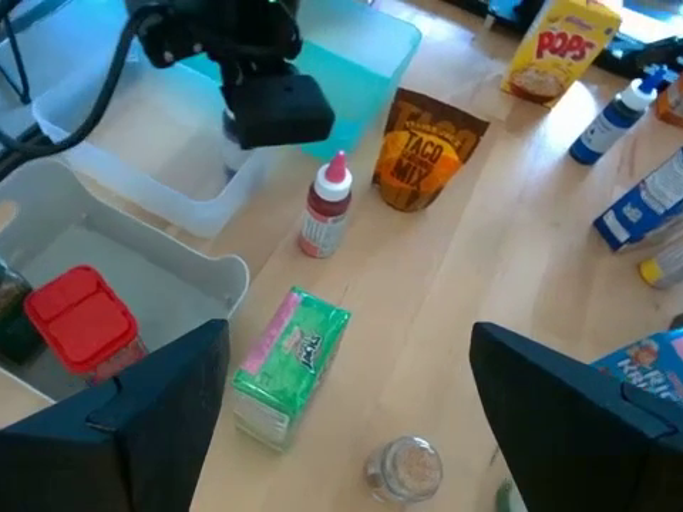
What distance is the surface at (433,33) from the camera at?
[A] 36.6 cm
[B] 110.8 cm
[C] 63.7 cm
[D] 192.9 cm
C
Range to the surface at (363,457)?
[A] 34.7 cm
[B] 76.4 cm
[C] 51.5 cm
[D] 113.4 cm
A
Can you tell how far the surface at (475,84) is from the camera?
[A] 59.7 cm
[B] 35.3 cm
A
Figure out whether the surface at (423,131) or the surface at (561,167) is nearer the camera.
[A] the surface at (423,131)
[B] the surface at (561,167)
A
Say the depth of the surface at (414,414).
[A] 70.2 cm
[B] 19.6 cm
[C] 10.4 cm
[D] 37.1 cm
D
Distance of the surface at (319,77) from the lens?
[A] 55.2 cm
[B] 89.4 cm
A
